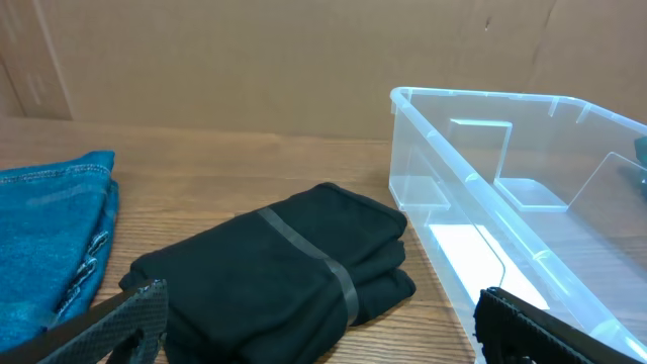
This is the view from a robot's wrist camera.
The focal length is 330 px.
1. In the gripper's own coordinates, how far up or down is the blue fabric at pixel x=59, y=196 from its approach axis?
down: 8.4 cm
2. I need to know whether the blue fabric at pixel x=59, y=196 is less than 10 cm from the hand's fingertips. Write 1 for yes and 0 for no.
0
